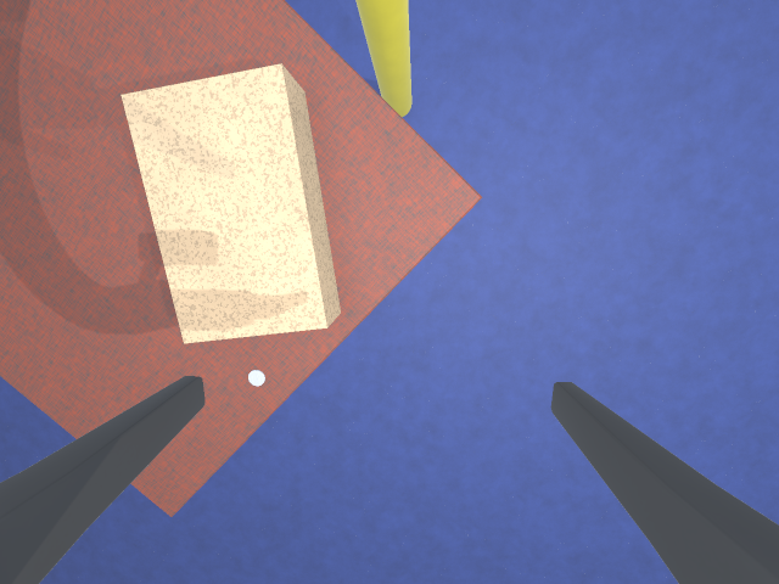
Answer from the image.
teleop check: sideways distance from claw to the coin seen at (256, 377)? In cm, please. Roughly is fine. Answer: left 18 cm
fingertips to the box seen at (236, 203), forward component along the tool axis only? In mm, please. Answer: 255 mm
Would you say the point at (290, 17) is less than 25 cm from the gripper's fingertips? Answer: no
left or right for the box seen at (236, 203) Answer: left
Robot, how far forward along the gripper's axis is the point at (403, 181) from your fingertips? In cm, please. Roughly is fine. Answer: 31 cm
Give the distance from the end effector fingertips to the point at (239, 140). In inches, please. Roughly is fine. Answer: 13 in
